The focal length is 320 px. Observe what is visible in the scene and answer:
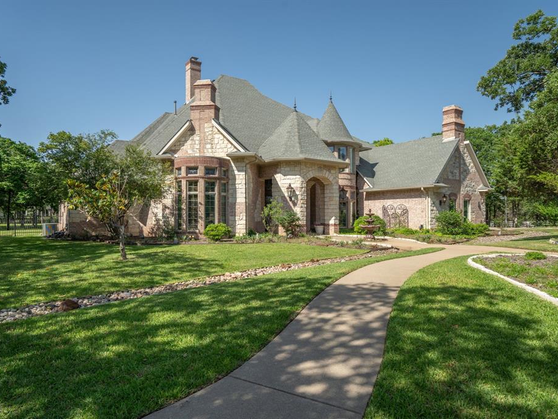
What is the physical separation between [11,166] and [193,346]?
37.6 meters

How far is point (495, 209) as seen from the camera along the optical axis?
1610 inches

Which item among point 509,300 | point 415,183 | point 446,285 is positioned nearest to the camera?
point 509,300

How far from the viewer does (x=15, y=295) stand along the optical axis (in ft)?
21.9

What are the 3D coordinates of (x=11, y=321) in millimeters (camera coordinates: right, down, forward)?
(-4386, 1823, 5132)

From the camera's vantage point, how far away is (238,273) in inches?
372

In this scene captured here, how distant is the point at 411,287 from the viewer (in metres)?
6.65

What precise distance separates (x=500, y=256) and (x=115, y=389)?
11786 millimetres

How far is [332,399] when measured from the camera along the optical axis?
285 centimetres

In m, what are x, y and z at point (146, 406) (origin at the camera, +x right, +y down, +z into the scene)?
(-1.14, 1.68, 2.71)

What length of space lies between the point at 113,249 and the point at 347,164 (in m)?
14.2

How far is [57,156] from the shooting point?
1682 cm

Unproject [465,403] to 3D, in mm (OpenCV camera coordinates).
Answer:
(1571, 1643, 2740)

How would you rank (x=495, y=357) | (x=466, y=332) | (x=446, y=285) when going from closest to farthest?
(x=495, y=357), (x=466, y=332), (x=446, y=285)

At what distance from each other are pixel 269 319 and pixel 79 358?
2.43m

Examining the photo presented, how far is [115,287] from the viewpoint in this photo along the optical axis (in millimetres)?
7453

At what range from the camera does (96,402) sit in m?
2.75

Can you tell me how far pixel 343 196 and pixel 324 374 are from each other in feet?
75.8

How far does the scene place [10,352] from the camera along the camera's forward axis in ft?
12.3

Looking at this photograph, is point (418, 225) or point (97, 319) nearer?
point (97, 319)

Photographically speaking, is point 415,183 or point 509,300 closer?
point 509,300

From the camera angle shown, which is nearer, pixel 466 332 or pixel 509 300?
pixel 466 332

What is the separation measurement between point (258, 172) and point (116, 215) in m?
10.2
